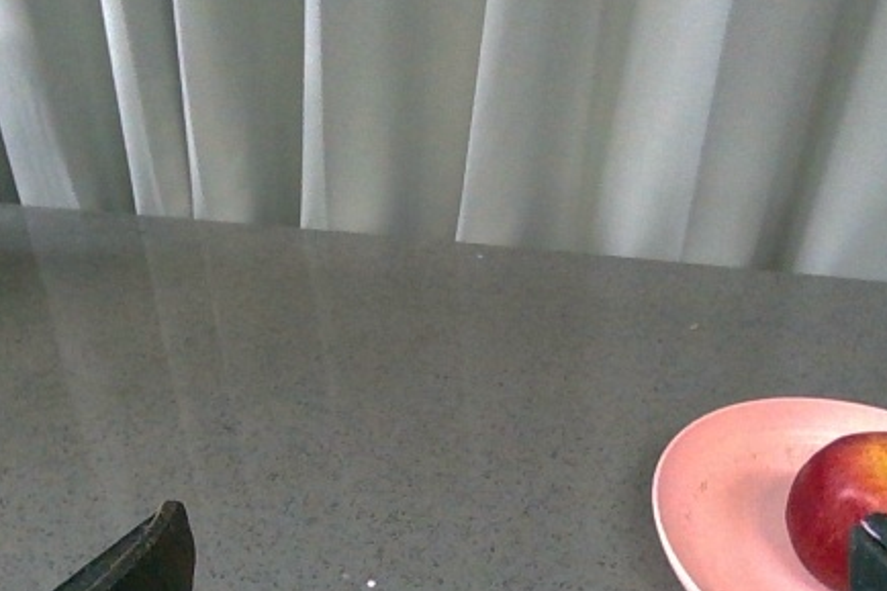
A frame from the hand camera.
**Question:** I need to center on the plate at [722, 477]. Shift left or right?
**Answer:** Right

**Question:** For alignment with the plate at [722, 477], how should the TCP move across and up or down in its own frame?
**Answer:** Right: 0.154 metres, down: 0.218 metres

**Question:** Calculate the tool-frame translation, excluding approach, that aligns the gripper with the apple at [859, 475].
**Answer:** Right: 0.188 metres, down: 0.164 metres

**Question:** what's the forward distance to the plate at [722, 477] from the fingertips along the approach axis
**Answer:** 0.292 metres

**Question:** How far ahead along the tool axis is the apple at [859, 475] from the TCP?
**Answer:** 0.224 metres

